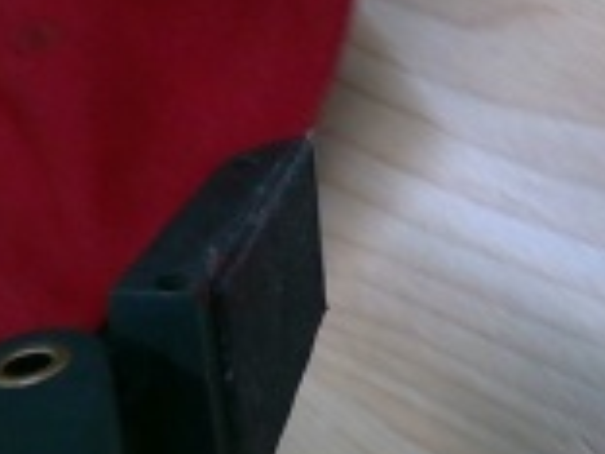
<question>What distance separates the surface at (541,36) from the camera, in cm? Tell me briefly.</question>
<answer>The camera is 16.0 centimeters from the surface at (541,36).</answer>
<question>Which is nearer to the camera, would you say: the surface at (498,421) or the surface at (401,118)? Tell me briefly.</question>
<answer>Should be the surface at (498,421).</answer>
<question>Estimate the camera's range to the surface at (385,273). (in cm) Tell me briefly.</question>
<answer>That's 14.7 centimeters.</answer>
<question>Please report the distance between the lens and the surface at (595,60). (in cm) Tell me briefly.</question>
<answer>About 15.4 centimeters from the camera.</answer>
<question>What depth would a depth sensor at the camera report for the surface at (459,223), in cm? Tell me briefly.</question>
<answer>It's 14.7 centimeters away.</answer>
<question>Distance between the surface at (533,296) and the surface at (595,60) please
(in cm) Tell me briefly.</question>
<answer>approx 5.1 centimeters</answer>
